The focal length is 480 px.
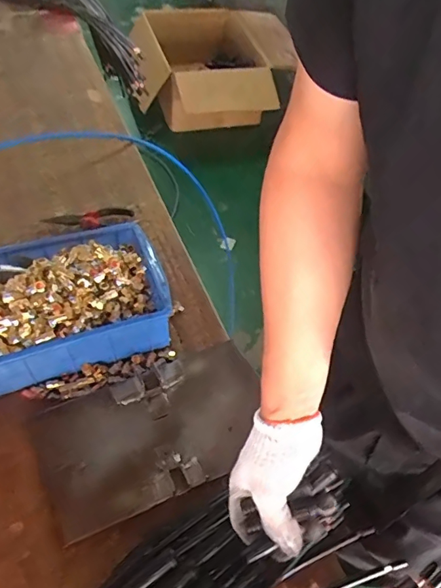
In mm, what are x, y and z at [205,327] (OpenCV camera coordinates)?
(-24, 54, 746)

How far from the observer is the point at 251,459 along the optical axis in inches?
17.72

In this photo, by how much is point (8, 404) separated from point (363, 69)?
1.892 ft

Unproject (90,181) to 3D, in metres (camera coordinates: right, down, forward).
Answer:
(-0.256, -0.218, 0.962)

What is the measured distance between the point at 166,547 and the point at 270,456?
0.539 ft

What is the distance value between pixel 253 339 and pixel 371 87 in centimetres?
136.4

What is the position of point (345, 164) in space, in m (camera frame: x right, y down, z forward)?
(0.100, -0.103, 0.394)

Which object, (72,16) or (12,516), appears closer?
(12,516)

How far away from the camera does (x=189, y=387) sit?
643 mm

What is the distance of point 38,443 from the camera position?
0.565 meters

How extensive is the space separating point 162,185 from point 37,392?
1.429 meters

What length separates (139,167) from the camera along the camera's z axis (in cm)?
96.3

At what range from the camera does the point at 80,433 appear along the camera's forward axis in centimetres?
58.4

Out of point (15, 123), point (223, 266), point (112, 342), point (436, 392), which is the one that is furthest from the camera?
point (223, 266)

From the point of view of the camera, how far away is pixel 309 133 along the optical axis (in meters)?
0.382

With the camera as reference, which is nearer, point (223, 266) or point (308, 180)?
point (308, 180)

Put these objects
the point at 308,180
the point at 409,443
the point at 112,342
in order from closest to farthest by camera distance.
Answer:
the point at 308,180
the point at 409,443
the point at 112,342

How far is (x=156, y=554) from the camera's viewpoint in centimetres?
47.8

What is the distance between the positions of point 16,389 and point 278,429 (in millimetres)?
389

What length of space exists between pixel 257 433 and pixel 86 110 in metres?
0.970

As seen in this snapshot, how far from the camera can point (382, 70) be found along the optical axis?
29.0 centimetres

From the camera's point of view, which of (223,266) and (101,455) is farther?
(223,266)

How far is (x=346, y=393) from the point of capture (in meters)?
0.574
